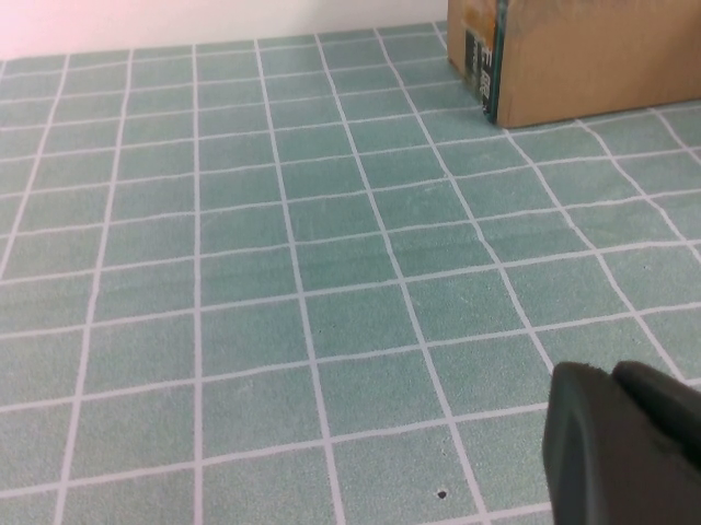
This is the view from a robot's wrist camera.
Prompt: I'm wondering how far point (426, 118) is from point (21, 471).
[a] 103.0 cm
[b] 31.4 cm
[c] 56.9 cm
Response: b

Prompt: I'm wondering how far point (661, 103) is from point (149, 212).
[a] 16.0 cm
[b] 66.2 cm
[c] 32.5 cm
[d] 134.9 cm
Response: c

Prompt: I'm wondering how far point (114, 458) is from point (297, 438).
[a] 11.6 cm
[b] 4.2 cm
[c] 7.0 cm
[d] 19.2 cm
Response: c

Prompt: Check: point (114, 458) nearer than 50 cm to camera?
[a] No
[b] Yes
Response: b

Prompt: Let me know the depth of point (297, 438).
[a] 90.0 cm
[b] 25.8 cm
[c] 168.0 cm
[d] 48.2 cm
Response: b

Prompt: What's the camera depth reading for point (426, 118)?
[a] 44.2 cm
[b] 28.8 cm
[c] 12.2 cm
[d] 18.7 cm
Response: a

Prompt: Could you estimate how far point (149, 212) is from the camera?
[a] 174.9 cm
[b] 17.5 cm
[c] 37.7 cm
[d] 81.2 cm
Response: c

